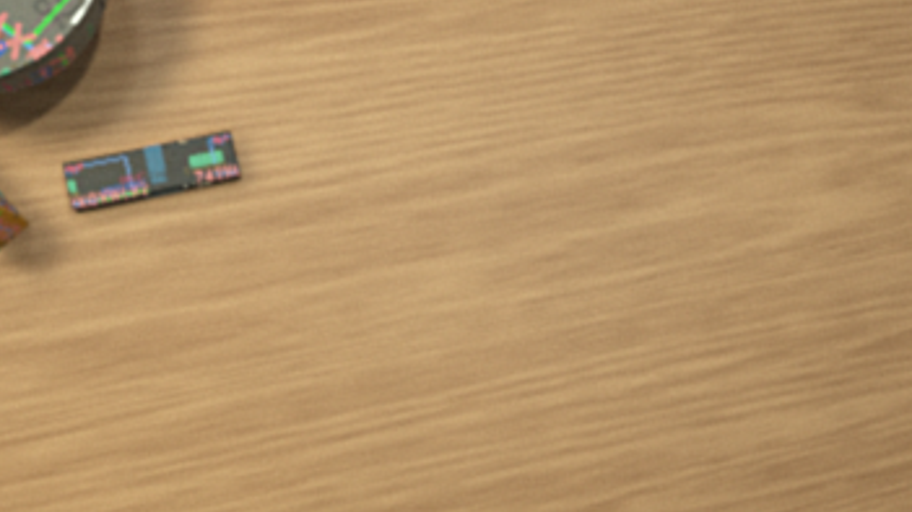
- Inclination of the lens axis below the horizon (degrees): 76 degrees
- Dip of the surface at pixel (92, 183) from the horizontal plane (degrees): 0 degrees
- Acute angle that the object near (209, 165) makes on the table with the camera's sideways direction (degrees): 14 degrees
